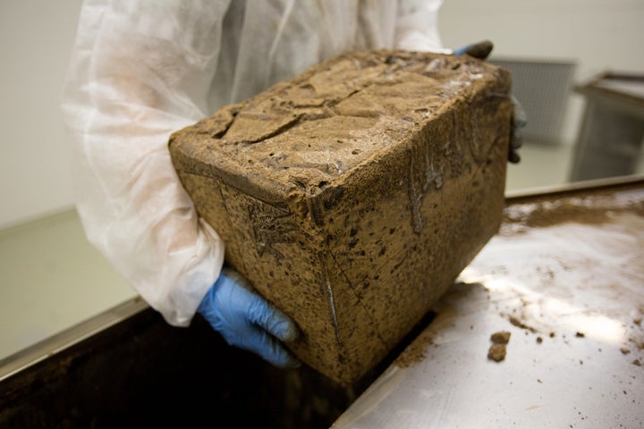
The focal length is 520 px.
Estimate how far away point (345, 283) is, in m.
0.506
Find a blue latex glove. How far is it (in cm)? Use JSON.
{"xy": [518, 109], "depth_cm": 71.0}
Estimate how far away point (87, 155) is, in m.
0.607
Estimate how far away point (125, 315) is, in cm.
70.4
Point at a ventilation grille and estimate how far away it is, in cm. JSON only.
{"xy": [541, 96], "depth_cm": 244.4}
